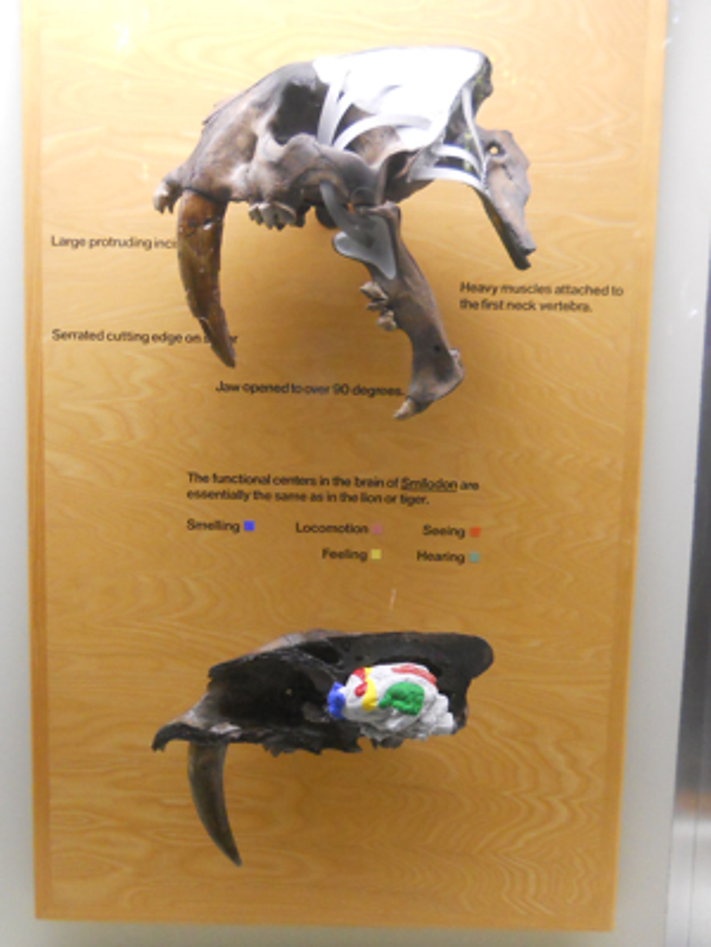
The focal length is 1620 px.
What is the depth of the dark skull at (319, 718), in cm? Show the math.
Endpoints: (198, 815), (485, 640)
Real size ≈ 32.9 cm
Size in the image = sqrt((485 - 198)^2 + (815 - 640)^2) = 336 px
Depth = focal length * real size / size in the image = 1620 * 32.9 / 336 = 158.6 cm
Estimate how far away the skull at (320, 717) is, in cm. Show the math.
Endpoints: (196, 812), (482, 637)
Real size ≈ 32.7 cm
Size in the image = sqrt((482 - 196)^2 + (812 - 637)^2) = 335 px
Depth = focal length * real size / size in the image = 1620 * 32.7 / 335 = 158.1 cm
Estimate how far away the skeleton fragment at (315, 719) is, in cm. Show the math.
Endpoints: (198, 815), (486, 640)
Real size ≈ 33.0 cm
Size in the image = sqrt((486 - 198)^2 + (815 - 640)^2) = 337 px
Depth = focal length * real size / size in the image = 1620 * 33.0 / 337 = 158.6 cm
